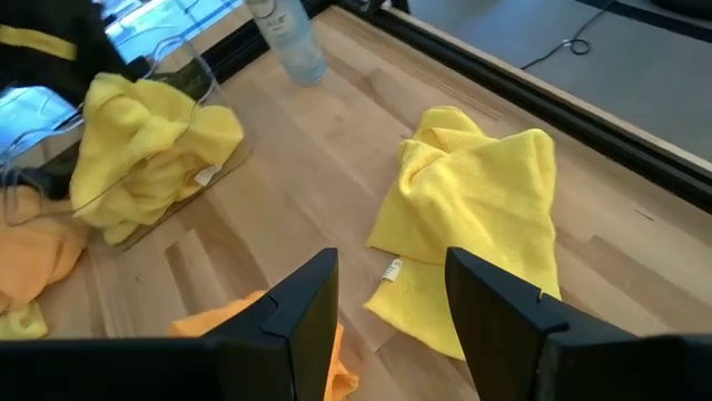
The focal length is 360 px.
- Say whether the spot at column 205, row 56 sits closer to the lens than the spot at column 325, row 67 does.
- no
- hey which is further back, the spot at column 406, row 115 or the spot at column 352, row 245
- the spot at column 406, row 115
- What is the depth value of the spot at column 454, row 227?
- 299 millimeters
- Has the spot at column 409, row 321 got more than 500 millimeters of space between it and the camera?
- no
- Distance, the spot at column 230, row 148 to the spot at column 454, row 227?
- 283 millimeters
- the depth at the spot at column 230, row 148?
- 433 millimeters
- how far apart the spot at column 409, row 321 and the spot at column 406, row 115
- 239 millimeters
